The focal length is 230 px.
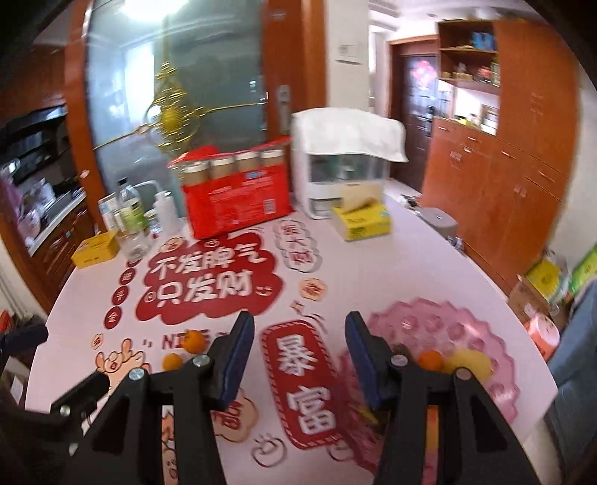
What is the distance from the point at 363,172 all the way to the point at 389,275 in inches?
11.83

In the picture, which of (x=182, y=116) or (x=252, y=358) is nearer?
(x=252, y=358)

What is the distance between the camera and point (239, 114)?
1.897 feet

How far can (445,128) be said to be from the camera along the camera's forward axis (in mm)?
1482

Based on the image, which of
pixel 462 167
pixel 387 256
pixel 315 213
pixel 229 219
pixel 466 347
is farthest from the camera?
pixel 462 167

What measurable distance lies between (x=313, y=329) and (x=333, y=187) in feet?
1.168

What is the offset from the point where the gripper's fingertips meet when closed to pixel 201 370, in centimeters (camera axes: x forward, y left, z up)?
(-6.1, 3.6, -0.4)

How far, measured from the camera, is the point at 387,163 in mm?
570

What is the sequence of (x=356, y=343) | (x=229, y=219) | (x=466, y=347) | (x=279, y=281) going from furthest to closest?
(x=229, y=219) → (x=279, y=281) → (x=466, y=347) → (x=356, y=343)

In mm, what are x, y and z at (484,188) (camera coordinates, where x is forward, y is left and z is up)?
(1289, -1458, 532)

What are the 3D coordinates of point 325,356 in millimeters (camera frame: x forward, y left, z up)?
(317, -40, -149)

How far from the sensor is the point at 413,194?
259.2 cm

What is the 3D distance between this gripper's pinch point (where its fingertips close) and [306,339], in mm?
232

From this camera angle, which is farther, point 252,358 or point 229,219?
point 229,219

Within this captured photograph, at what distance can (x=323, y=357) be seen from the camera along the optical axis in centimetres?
31.5

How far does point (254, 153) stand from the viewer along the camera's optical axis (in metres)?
0.532

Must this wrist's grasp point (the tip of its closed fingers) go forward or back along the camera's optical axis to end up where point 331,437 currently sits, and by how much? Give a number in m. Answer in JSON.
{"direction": "forward", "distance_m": 0.090}

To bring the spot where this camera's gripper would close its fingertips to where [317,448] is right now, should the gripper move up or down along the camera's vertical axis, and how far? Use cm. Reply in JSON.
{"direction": "down", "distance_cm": 20.1}

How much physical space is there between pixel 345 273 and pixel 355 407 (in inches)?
11.20

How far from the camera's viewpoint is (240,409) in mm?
250

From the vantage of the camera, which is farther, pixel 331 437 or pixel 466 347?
pixel 466 347

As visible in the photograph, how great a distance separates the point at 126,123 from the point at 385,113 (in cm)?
315.9

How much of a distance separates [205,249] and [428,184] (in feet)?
7.093

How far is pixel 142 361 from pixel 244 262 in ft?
0.979

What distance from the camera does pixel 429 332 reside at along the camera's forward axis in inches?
11.63

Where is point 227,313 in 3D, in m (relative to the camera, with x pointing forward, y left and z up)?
(0.384, 0.127, -0.101)

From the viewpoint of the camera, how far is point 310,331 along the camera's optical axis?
0.355m
